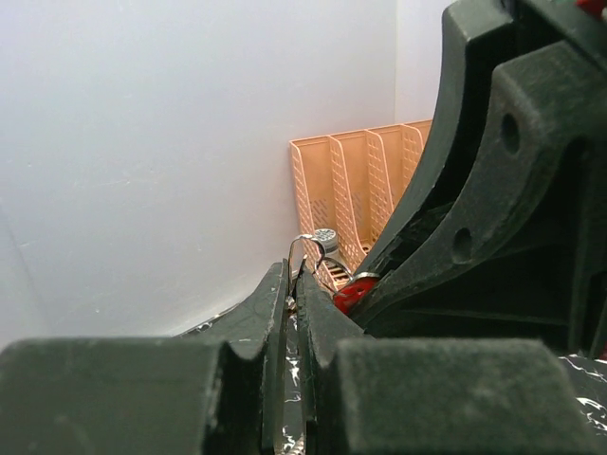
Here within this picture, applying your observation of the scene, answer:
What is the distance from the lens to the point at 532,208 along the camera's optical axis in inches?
2.82

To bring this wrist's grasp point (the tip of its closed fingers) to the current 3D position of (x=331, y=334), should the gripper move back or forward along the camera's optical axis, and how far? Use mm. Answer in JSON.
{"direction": "back", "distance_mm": 68}

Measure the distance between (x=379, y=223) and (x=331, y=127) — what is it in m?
0.229

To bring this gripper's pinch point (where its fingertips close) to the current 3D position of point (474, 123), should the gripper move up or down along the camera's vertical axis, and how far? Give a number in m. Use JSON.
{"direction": "up", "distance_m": 0.046}

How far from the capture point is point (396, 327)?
140 mm

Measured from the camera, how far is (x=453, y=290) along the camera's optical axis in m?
0.119

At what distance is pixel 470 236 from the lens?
88mm

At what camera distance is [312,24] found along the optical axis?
2.288 feet

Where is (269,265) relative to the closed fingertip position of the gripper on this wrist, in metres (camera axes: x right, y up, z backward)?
(-0.055, -0.057, -0.647)

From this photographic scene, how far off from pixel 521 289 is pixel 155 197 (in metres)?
0.595

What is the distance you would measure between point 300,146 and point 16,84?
460 millimetres

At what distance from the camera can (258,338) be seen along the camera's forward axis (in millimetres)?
78

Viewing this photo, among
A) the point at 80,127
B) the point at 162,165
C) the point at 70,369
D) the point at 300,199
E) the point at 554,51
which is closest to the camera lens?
the point at 70,369

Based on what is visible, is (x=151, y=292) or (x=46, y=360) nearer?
(x=46, y=360)

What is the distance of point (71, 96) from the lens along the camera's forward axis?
0.515 meters

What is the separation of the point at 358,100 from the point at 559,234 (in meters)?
0.779

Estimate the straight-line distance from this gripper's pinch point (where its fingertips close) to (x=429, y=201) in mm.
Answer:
62

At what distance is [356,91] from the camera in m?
0.799

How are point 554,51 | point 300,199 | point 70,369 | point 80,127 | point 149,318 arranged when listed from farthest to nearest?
point 300,199, point 149,318, point 80,127, point 554,51, point 70,369

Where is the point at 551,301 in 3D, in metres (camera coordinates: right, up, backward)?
(0.074, -0.021, -0.106)

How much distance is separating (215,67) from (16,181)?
34.4 cm

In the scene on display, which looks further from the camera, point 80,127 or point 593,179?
point 80,127

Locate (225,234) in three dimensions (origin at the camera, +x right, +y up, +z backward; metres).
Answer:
(-0.137, -0.008, -0.713)

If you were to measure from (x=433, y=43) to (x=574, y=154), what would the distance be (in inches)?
31.33

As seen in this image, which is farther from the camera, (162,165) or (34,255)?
(162,165)

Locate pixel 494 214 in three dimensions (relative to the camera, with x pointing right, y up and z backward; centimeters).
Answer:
(4.2, 0.3, -7.9)

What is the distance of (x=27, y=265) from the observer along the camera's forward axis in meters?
0.530
